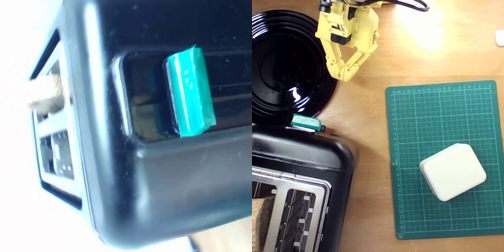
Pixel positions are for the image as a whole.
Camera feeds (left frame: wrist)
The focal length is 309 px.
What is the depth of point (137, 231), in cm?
20.8
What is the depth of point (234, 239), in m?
0.440
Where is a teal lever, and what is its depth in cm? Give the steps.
Pixel: (190, 92)
Endpoints: (170, 95), (209, 88)
Size in the image = sqrt((209 - 170)**2 + (95 - 88)**2) = 40 px
True size ~ 2.8 cm
Depth = focal length * true size / size in the image = 309 * 2.8 / 40 = 21.6 cm
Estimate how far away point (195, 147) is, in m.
0.217
